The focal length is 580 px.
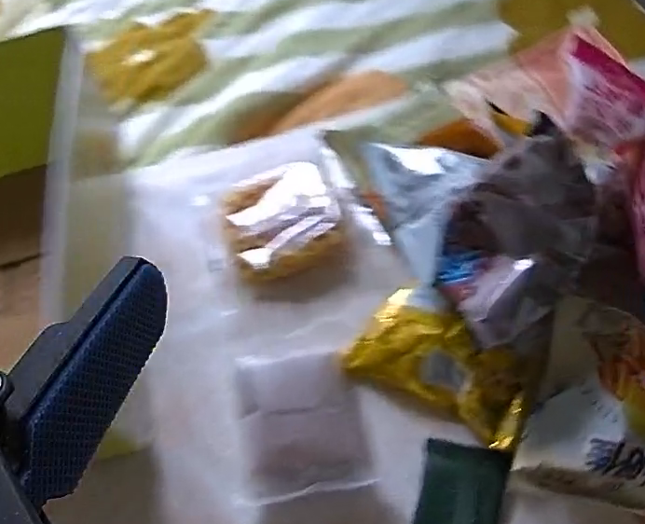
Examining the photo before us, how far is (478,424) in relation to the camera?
0.33 metres

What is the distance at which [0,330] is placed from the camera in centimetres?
41.1

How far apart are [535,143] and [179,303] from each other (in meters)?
0.28

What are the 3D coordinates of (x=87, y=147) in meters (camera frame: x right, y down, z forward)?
(-0.166, -0.070, 0.373)

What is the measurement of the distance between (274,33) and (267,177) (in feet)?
1.75

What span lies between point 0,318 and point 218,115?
47.4cm

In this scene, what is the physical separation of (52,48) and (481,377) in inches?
16.31

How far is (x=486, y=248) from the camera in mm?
269

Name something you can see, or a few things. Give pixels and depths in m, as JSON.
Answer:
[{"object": "dark green bar", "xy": [458, 511], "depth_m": 0.313}, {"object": "white packet", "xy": [303, 431], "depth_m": 0.329}, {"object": "gold bag", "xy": [442, 366], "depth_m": 0.340}]

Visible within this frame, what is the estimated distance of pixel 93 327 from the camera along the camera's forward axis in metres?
0.10

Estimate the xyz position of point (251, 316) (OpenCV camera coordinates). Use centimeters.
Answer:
(-5.1, 4.0, 40.9)

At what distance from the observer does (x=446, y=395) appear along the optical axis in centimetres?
34.0

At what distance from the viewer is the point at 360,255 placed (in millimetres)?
424

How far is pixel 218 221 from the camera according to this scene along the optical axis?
459mm

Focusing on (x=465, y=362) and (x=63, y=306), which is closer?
(x=63, y=306)

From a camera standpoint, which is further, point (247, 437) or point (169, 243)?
point (169, 243)

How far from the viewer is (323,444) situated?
12.86 inches

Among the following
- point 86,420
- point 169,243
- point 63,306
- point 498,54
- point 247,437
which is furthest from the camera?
point 498,54
